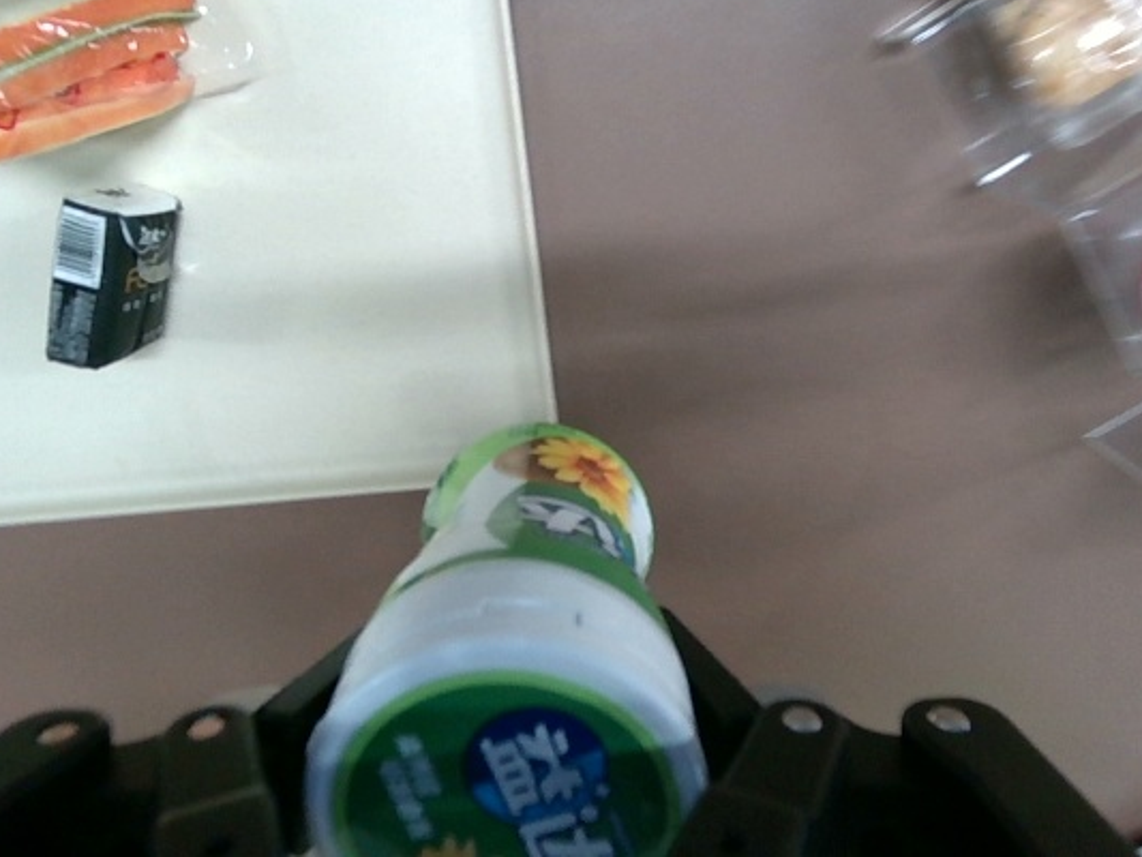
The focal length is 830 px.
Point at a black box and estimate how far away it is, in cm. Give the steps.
Location: (116, 234)
Edge pixels: (99, 366), (123, 188)
Apparent span = sqrt((123 - 99)^2 + (366 - 188)^2) = 180 px
True span ≈ 7.8 cm
Distance = focal length * true span / apparent span = 830 * 7.8 / 180 = 36.0 cm
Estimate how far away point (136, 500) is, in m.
0.431
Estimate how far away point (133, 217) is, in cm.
34.7
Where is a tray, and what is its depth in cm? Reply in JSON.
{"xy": [358, 331], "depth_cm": 40.4}
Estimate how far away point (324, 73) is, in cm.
37.0
